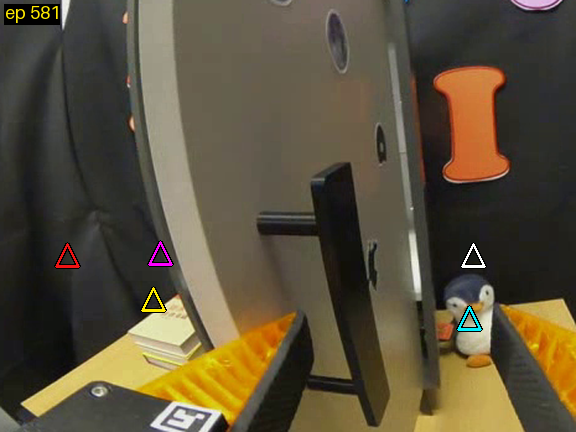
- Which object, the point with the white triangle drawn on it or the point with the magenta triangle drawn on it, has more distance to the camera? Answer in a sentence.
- The point with the magenta triangle drawn on it lies farther out.
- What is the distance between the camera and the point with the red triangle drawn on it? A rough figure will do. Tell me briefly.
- Around 1164 mm.
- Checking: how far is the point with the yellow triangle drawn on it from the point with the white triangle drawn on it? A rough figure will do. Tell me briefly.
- About 959 mm, straight-line.
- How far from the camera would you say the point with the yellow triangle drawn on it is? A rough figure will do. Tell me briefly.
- 1240 mm from the camera.
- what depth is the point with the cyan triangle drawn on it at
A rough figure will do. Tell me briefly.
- About 717 mm from the camera.
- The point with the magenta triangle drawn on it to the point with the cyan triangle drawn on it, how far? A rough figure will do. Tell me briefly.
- Straight line: 865 mm.
